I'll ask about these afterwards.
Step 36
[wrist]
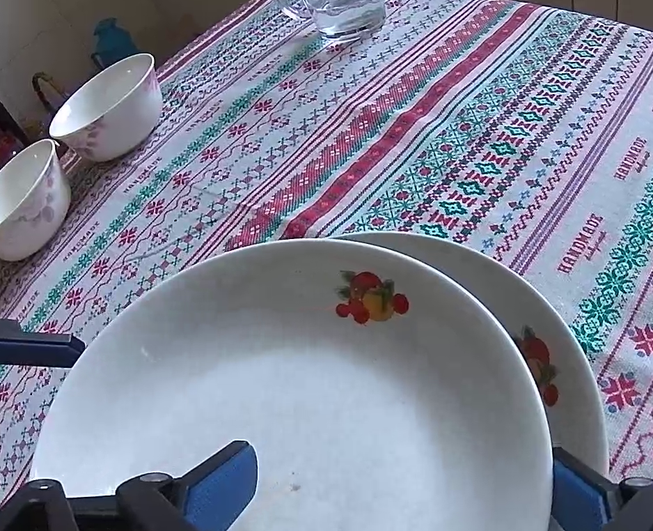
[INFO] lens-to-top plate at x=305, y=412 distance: 17.0 centimeters
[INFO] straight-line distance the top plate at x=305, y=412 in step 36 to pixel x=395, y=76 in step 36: 27.5 centimeters
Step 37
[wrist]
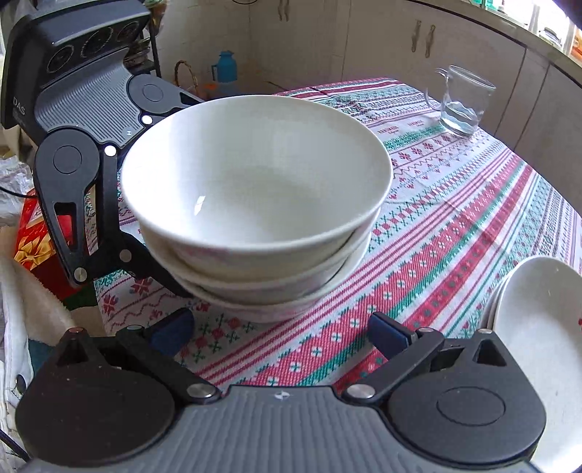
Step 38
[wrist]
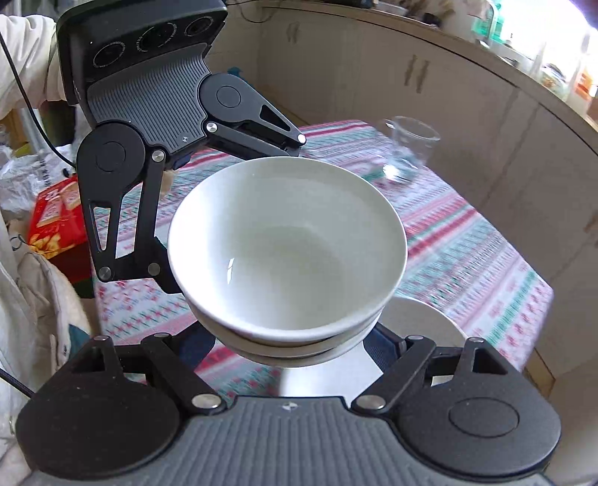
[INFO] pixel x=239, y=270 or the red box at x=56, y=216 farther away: the red box at x=56, y=216
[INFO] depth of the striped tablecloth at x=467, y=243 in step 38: 36.6 centimeters
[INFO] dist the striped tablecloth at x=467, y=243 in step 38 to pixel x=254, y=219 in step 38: 36.5 centimeters
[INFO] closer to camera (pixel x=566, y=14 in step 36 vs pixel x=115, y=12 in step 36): pixel x=566, y=14 in step 36
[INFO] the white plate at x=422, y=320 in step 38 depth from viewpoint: 24.0 centimeters
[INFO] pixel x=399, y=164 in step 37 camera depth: 25.7 centimeters
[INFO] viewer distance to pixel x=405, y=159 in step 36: 30.2 centimeters
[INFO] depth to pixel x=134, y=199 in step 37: 8.2 centimeters
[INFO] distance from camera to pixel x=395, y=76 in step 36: 36.2 centimeters
